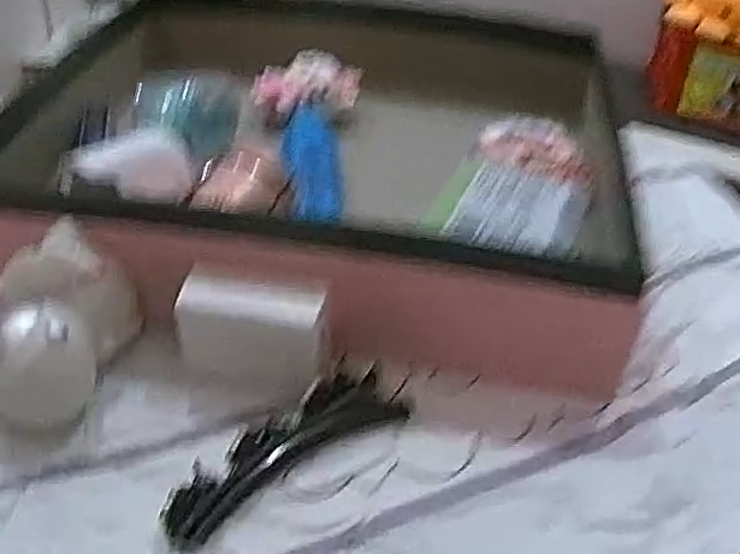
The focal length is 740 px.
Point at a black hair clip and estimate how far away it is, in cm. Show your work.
Pixel: (277, 454)
Edge pixels: (161, 525), (381, 390)
Span in the image = sqrt((381 - 161)**2 + (525 - 390)**2) = 258 px
Physical span ~ 8.5 cm
Distance = focal length * physical span / span in the image = 740 * 8.5 / 258 = 24.4 cm
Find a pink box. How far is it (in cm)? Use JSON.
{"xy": [307, 274], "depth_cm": 24.7}
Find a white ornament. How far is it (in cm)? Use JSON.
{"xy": [72, 274], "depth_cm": 24.1}
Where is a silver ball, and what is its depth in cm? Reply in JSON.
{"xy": [39, 364], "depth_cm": 22.2}
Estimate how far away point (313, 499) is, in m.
0.225
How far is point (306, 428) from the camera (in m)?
0.238
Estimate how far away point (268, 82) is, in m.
0.374
